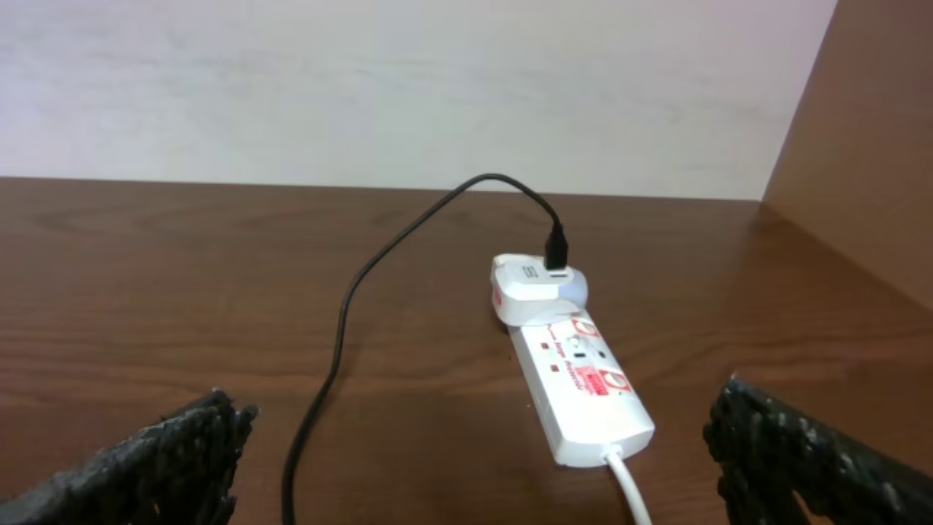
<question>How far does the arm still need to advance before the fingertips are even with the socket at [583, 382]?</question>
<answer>6.6 inches.</answer>
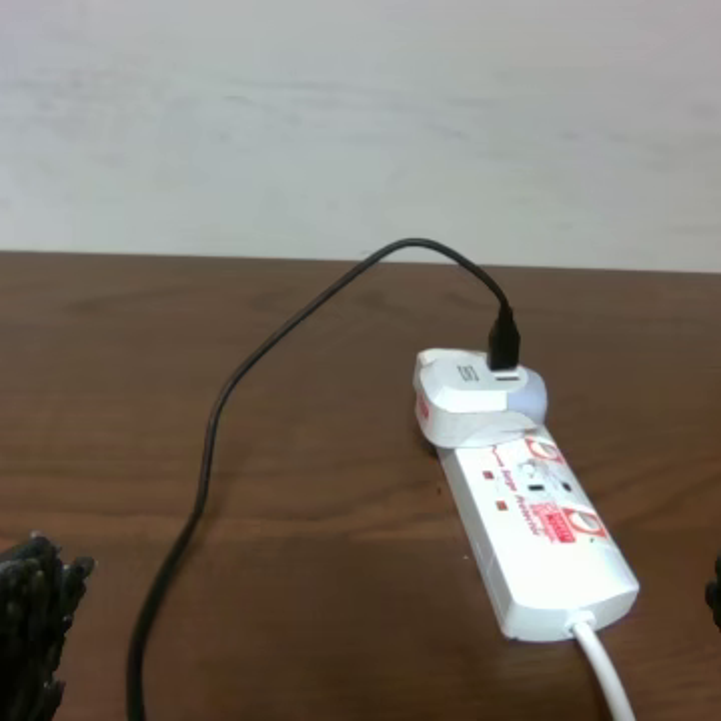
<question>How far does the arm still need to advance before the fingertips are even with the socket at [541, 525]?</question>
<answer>6.6 inches.</answer>
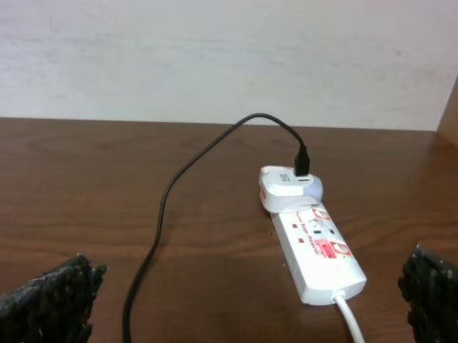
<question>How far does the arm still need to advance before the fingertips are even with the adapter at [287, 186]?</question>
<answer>9.2 inches.</answer>
